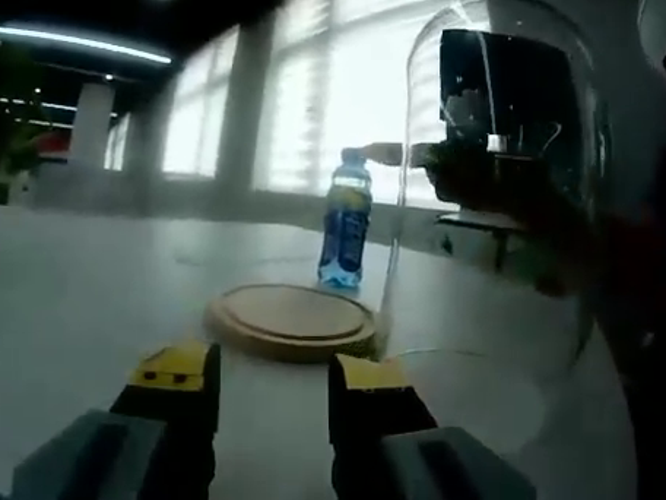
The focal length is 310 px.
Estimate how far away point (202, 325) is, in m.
0.293
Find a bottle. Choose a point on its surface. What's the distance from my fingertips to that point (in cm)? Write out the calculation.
Where the fingertips would meet: pixel (282, 340), depth ≈ 12.4 cm
Bottle: pixel (348, 198), depth ≈ 45.5 cm
Ahead = object depth - fingertip depth = 45.5 - 12.4 = 33.1 cm
Right of the fingertips ≈ 9.1 cm
Down from the fingertips ≈ -8.4 cm
Straight-line distance = √(ahead² + right² + down²) = √(33.1² + 9.1² + (-8.4)²) = 35.3 cm
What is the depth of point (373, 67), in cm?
162.0
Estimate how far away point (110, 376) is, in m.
0.169
